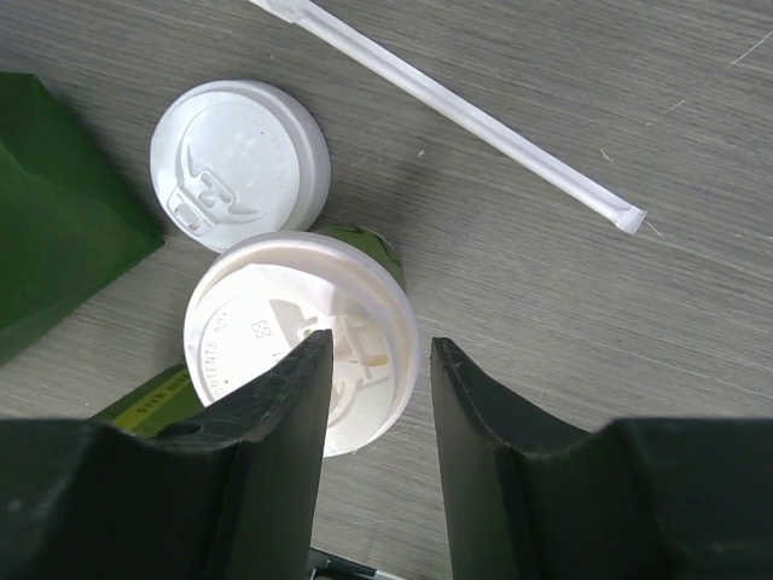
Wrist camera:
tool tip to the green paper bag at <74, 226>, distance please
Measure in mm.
~169mm.

